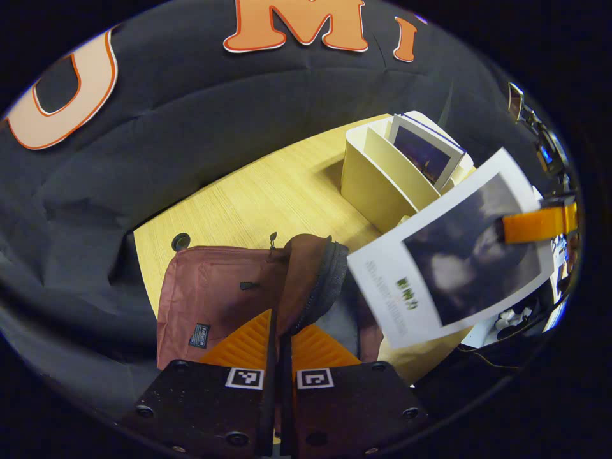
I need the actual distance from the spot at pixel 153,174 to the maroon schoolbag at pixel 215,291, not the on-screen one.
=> Approximately 0.323 m.
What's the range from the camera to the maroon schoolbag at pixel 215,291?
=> Its depth is about 0.290 m.
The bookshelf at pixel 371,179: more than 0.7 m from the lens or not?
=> no
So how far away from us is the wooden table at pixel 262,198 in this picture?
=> About 0.493 m from the camera.
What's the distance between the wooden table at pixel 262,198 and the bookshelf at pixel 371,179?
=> Estimated: 0.267 m.
